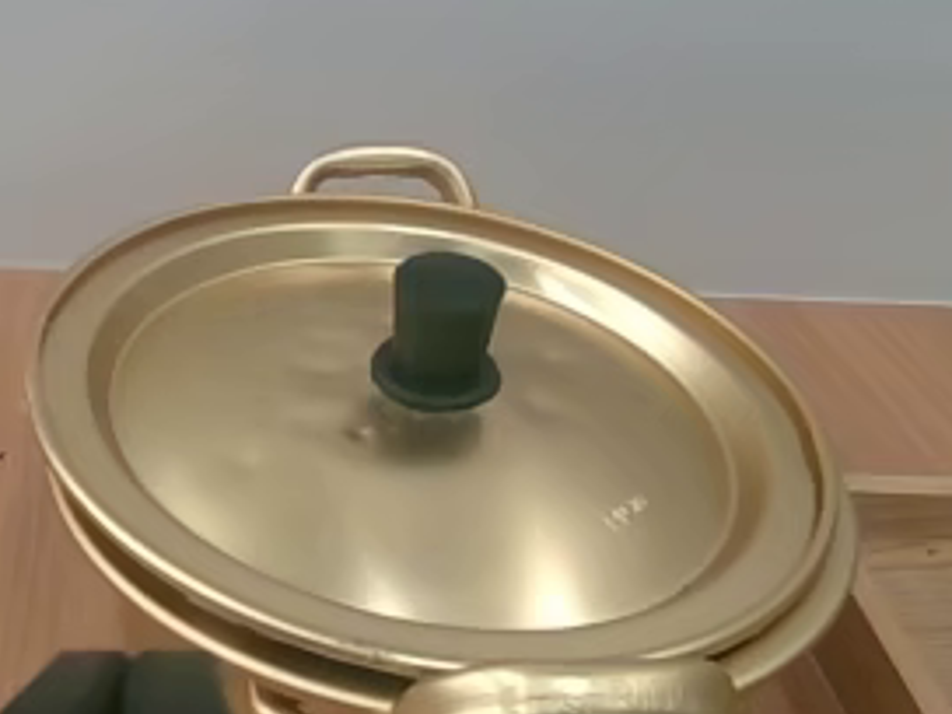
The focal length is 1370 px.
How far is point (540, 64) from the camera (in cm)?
45.9
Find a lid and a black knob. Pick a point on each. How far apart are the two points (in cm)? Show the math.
Lid: at (390, 456), depth: about 27.1 cm
Black knob: at (432, 369), depth: about 27.9 cm
Gap in the image plane: about 2.0 cm
Depth gap = 27.9 - 27.1 = 0.8 cm
Total distance = sqrt(gap in the image plane^2 + depth gap^2) = sqrt(2.0^2 + 0.8^2) = 2.2 cm
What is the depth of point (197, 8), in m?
0.443
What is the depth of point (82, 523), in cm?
25.7
